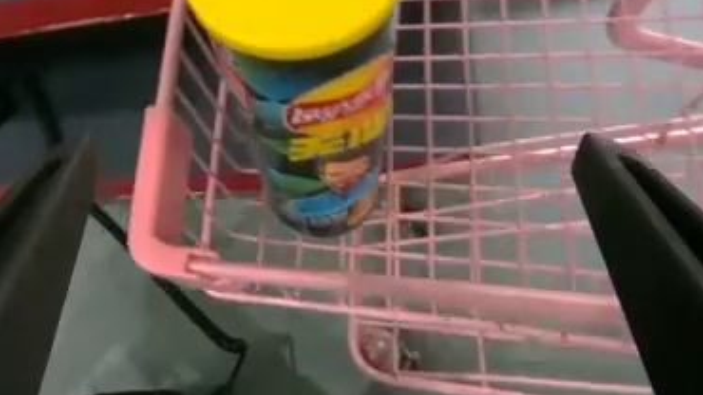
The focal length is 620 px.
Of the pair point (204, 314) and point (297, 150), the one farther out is point (204, 314).
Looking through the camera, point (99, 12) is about 0.618 m away.
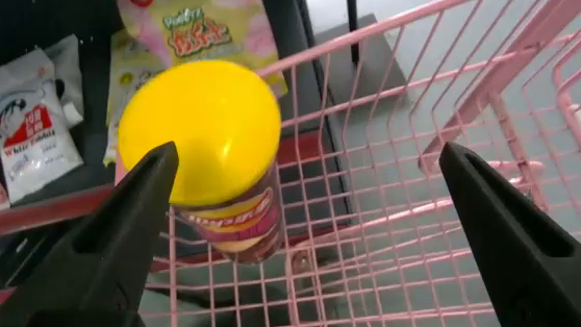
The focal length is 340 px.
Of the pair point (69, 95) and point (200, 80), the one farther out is point (69, 95).
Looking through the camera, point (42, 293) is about 0.065 m away.
